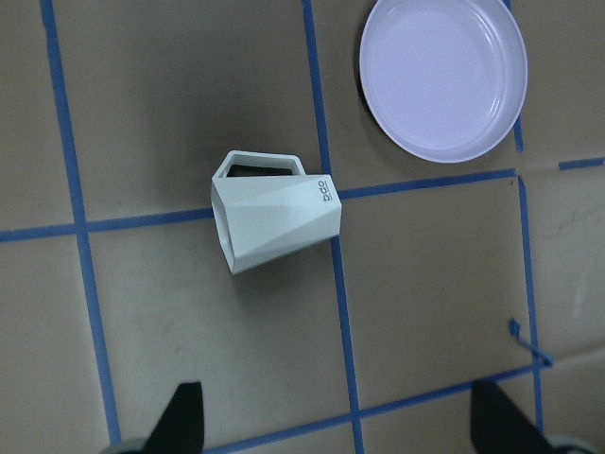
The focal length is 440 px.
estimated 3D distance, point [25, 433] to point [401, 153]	45.5 cm
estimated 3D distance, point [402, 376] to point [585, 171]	34.2 cm
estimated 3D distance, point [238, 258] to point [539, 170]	38.4 cm
